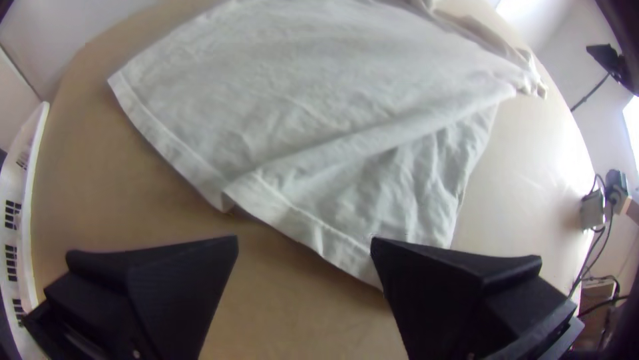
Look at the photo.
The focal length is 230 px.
Is the shirt at <320, 134> farther from the camera than pixel <194, 233>, or is it the other way around? Tell me briefly.
Answer:
The shirt at <320, 134> is further away.
Camera-to-pixel <160, 169> range? Tell me briefly.
Answer:
The depth is 0.173 m.
how far away is pixel <218, 87> from the camera in this shot
Tell me briefly.
Answer:
About 0.198 m from the camera.
Report the depth value at pixel <134, 118>. Tell me briefly.
Answer:
0.189 m from the camera.
Tell me how far it is between pixel <194, 233> and the shirt at <320, 134>. Tell me briefly.
Answer:
Close to 0.128 m.
